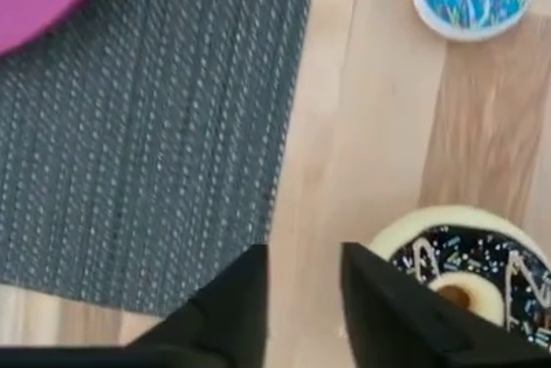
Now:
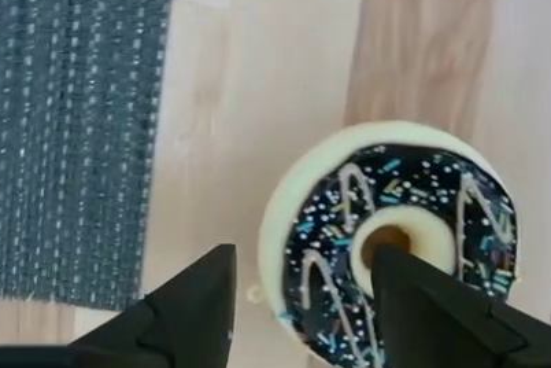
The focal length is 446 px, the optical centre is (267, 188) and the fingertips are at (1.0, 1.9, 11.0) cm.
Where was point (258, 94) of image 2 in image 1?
[352, 177]
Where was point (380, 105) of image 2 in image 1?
[448, 189]
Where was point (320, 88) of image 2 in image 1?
[400, 175]
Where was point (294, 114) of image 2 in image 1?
[379, 194]
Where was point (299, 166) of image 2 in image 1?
[382, 237]
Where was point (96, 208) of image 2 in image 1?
[227, 256]
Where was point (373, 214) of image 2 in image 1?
[438, 277]
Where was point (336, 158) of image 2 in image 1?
[411, 233]
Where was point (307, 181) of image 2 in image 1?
[389, 249]
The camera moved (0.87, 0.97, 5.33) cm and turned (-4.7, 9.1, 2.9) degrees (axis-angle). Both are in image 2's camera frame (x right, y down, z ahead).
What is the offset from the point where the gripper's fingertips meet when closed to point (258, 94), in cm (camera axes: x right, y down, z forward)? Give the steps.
In image 1: (352, 177)
Lens distortion: small
With the camera's turn undone = (352, 177) rotated by (4.7, -9.1, -2.9) degrees = (279, 138)
Parallax in y = 138 − 94 = 44 px
Pixels from centre = 138 − 188 = -50 px
Depth = (focal length × move down − pixels from centre × move ahead) ÷ parallax = (446 × 0.97 − (-50) × 5.33) ÷ 44 = (432.62 − (-266.5)) ÷ 44 = 699.12 ÷ 44 = 15.9 cm
Right of the camera = (x − centre x) × depth ÷ focal length = (258 − 267) × 15.9 ÷ 446 = -0.3 cm
Down from the camera = (y − centre y) × depth ÷ focal length = (94 − 188) × 15.9 ÷ 446 = -3.4 cm
Offset = (right, down, depth) − fingertips = (-0.3, -3.4, 15.9) − (1.0, 1.9, 11.0) = (-1.3, -5.3, 4.9) cm
Between the fingers? no
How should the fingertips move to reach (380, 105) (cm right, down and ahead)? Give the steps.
In image 1: (448, 189)
Lens distortion: small
With the camera's turn undone = (448, 189) rotated by (4.7, -9.1, -2.9) degrees = (369, 146)
Parallax in y = 146 − 105 = 41 px
Pixels from centre = 146 − 188 = -42 px
Depth = (focal length × move down − pixels from centre × move ahead) ÷ parallax = (446 × 0.97 − (-42) × 5.33) ÷ 41 = (432.62 − (-223.86)) ÷ 41 = 656.48 ÷ 41 = 16.0 cm
Right of the camera = (x − centre x) × depth ÷ focal length = (380 − 267) × 16.0 ÷ 446 = 4.1 cm
Down from the camera = (y − centre y) × depth ÷ focal length = (105 − 188) × 16.0 ÷ 446 = -3.0 cm
Offset = (right, down, depth) − fingertips = (4.1, -3.0, 16.0) − (1.0, 1.9, 11.0) = (3.1, -4.9, 5.0) cm
Between the fingers? no
